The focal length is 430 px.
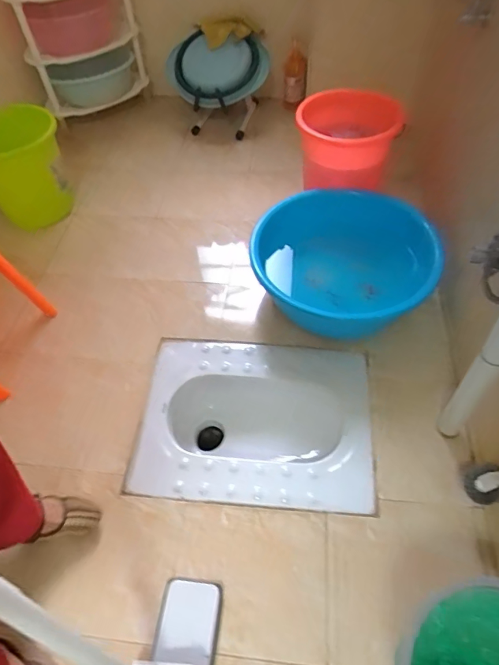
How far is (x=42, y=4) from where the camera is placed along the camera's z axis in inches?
62.50

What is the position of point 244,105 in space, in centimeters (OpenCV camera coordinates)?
(-2.3, -95.5, 182.1)

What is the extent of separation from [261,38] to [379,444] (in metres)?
1.542

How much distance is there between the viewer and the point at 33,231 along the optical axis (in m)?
1.466

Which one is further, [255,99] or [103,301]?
[255,99]

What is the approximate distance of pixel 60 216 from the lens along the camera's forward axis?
4.763 feet

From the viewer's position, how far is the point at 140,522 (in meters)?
0.905

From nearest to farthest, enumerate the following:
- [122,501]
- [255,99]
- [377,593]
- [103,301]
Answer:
[377,593], [122,501], [103,301], [255,99]

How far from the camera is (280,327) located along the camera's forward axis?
3.954ft

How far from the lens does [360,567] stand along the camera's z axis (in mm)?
834

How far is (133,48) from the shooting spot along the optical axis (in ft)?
5.622

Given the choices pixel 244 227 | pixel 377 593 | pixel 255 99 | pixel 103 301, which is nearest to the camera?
pixel 377 593

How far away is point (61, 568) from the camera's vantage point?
83.0 cm

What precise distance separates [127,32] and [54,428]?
1540mm

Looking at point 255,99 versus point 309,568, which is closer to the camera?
point 309,568

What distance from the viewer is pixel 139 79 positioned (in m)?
1.797

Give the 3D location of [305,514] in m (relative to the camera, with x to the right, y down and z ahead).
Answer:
(0.117, 0.380, 0.906)

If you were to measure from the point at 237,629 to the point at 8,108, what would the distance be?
1569 mm

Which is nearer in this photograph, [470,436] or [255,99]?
[470,436]

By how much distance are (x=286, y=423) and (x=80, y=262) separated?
0.828 metres

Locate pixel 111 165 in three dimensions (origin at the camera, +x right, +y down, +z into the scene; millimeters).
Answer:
(-608, -733, 1902)

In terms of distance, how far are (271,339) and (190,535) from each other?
0.536 meters

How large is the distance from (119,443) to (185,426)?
0.213m
